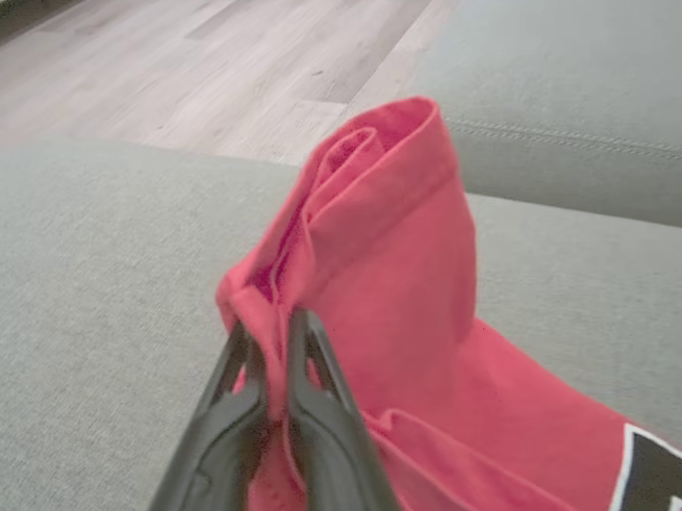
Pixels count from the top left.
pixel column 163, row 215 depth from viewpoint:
38 centimeters.
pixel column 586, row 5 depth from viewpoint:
65 centimeters.
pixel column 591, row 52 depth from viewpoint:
56 centimeters.
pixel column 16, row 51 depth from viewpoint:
179 centimeters.
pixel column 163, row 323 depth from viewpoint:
30 centimeters.
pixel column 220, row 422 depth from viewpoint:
7 centimeters.
